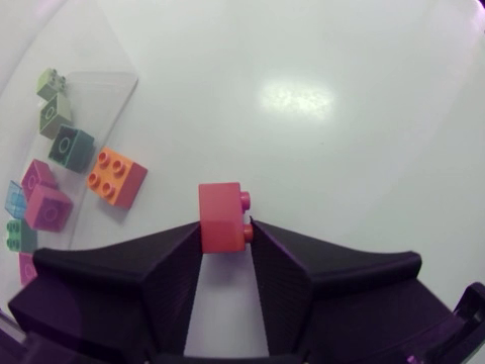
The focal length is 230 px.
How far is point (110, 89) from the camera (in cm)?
16.5
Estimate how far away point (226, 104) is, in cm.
15.7
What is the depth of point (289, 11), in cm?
17.8
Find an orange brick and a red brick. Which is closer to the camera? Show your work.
Orange brick: pixel (116, 176), depth ≈ 13.6 cm
Red brick: pixel (220, 214), depth ≈ 9.7 cm
Comparison: 9.7 < 13.6
Closer: red brick
